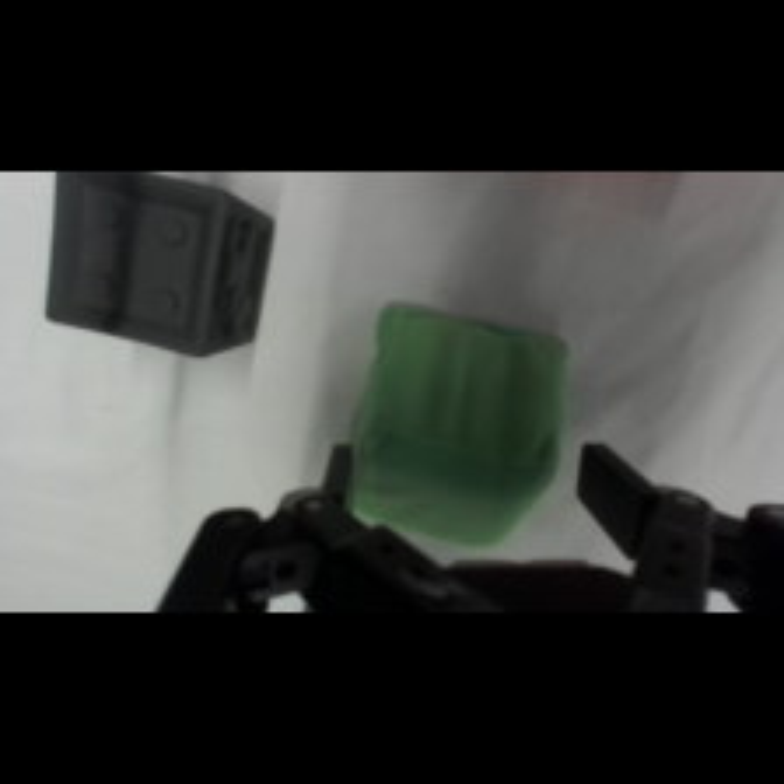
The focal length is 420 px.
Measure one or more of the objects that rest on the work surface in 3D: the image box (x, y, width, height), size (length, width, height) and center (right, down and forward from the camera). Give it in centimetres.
- dark gray plastic block: [46, 172, 227, 185], [5.7, 5.4, 5.0], [-8.3, -4.9, 16.5] cm
- green cube: [350, 308, 217, 238], [8.6, 7.5, 4.6], [2.5, 1.4, 17.6] cm

